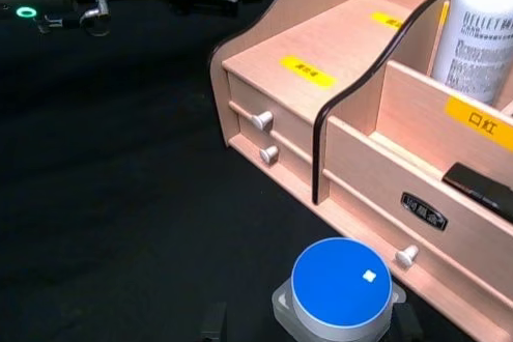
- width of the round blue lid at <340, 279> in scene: 5.3 cm.
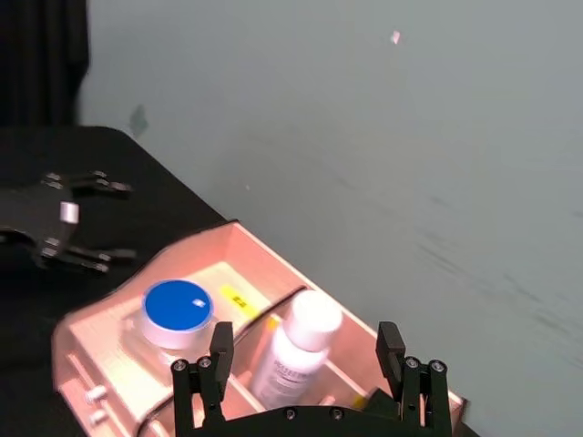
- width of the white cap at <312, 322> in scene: 3.3 cm.
